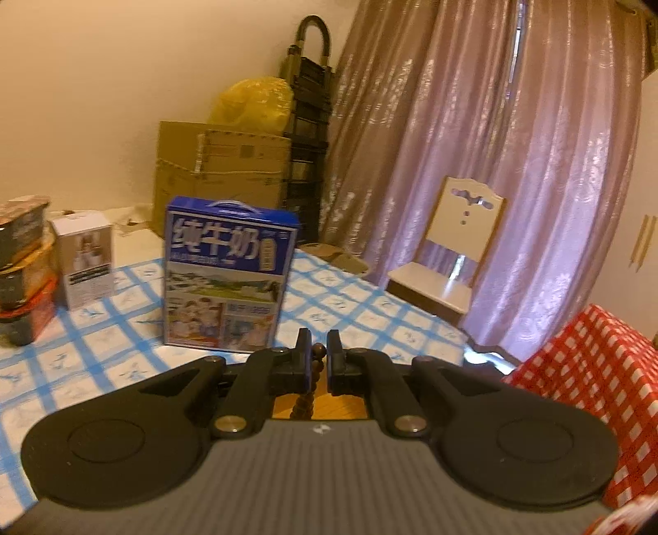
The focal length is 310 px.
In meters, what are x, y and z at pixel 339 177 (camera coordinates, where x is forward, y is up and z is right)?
(1.948, 0.538, 0.122)

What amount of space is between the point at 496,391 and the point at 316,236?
6.703ft

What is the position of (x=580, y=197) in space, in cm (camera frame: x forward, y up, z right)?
(117.1, 33.8, 138.5)

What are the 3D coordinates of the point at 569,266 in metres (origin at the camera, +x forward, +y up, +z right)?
(1.271, -0.029, 1.364)

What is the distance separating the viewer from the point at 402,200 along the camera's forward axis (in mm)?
1728

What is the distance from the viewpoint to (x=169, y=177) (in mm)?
874

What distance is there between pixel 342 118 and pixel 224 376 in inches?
78.96

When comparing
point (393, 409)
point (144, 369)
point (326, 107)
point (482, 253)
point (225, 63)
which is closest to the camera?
point (393, 409)

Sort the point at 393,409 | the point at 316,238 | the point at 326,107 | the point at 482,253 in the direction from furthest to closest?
the point at 316,238 > the point at 326,107 > the point at 482,253 > the point at 393,409

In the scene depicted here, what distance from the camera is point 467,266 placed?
1572mm

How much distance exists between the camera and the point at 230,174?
90.2cm

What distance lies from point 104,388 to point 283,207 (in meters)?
1.465

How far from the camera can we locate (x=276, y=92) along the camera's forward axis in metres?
1.285

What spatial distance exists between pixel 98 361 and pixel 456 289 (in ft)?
4.813

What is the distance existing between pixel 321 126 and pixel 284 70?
47.0 centimetres

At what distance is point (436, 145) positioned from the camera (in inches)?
61.01

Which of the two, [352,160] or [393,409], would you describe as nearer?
[393,409]

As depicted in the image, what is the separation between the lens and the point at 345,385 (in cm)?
9.5

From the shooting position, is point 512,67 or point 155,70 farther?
point 512,67

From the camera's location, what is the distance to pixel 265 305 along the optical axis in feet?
1.812

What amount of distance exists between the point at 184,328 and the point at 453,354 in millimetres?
661

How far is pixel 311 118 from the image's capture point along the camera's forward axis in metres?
1.754

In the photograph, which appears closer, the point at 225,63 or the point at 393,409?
the point at 393,409
